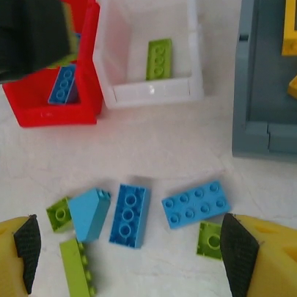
Side to side, the width of the loose brick located at x=128, y=214 is about 3.5cm.
End to end, the loose brick located at x=128, y=214 spans about 6.4cm.
